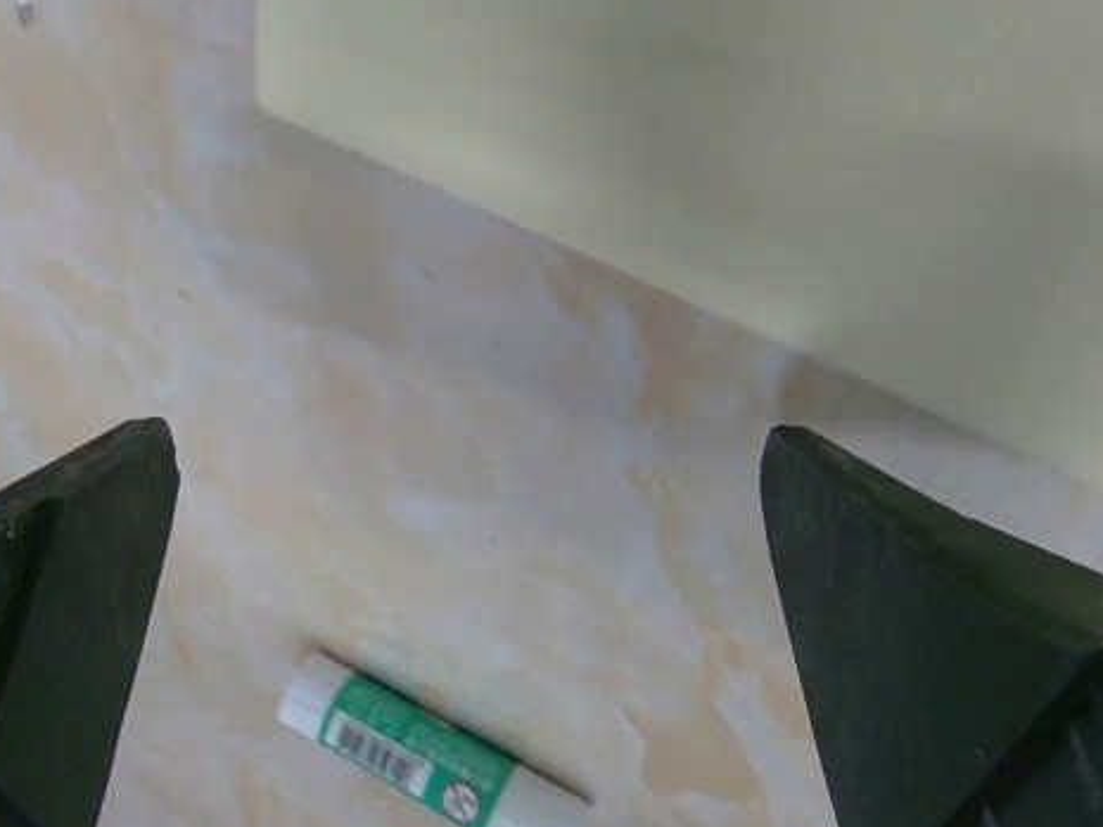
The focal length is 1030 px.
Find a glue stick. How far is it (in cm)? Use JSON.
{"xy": [482, 790], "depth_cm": 24.3}
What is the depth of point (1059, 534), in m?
0.142
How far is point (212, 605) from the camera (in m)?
0.289
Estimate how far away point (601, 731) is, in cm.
22.8
